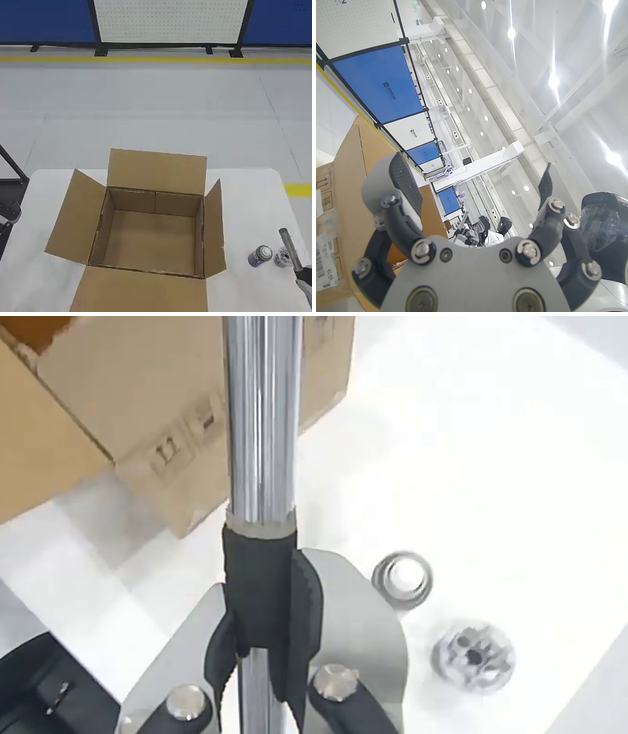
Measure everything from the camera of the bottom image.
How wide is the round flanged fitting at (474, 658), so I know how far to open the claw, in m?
0.058 meters

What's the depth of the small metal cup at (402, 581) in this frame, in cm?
32.1 centimeters

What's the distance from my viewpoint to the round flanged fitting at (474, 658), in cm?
34.8 centimeters

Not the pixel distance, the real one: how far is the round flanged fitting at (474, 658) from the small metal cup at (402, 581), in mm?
95 millimeters

